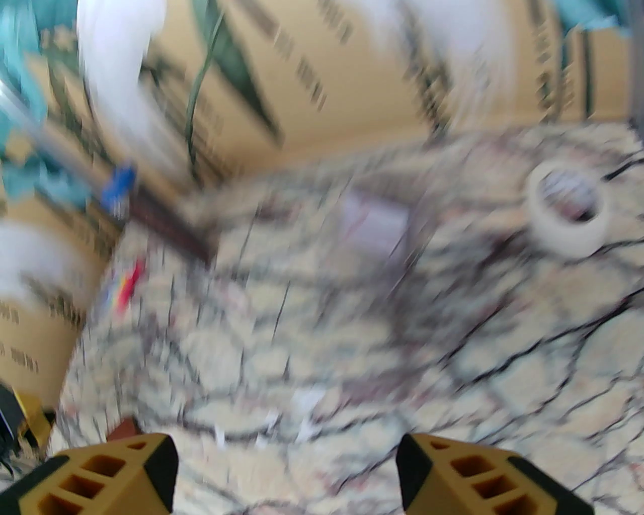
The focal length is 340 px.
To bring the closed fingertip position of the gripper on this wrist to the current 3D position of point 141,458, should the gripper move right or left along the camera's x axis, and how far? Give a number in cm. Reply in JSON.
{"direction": "left", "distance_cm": 3.9}

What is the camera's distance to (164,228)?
1.528 ft

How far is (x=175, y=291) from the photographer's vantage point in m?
0.545

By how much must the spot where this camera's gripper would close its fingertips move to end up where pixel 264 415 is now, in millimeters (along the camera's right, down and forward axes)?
(-31, 123, 256)

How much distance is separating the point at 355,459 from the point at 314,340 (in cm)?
14.4

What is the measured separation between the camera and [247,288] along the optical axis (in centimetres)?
46.5

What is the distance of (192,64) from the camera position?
1.489 ft

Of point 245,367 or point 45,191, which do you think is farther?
point 45,191

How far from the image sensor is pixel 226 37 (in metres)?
0.407

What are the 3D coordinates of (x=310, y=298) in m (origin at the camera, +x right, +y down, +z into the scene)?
(0.023, 0.047, 0.405)

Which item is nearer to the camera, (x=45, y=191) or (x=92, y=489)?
(x=92, y=489)

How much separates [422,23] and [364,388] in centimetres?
44.8

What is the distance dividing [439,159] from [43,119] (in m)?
0.856

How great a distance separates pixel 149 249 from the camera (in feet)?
2.192

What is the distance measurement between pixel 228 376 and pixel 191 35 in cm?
49.1

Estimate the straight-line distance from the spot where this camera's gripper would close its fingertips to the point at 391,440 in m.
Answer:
0.232

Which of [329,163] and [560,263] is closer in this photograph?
[560,263]

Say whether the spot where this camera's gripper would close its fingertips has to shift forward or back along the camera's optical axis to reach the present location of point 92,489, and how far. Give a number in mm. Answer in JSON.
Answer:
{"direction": "back", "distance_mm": 38}

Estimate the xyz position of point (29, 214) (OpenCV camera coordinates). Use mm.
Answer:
(-631, -110, 617)

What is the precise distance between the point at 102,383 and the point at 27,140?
2.090ft

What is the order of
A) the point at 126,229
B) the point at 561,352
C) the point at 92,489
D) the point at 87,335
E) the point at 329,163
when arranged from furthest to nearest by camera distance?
the point at 126,229 → the point at 87,335 → the point at 329,163 → the point at 561,352 → the point at 92,489

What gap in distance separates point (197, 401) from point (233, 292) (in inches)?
6.39

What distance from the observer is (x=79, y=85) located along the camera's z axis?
1.651ft

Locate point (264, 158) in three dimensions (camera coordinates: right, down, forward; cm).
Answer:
(-4.8, -18.9, 61.0)

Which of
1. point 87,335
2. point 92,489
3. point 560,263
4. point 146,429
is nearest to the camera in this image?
point 92,489

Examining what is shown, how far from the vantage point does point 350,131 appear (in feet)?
1.696

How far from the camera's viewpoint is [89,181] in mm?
747
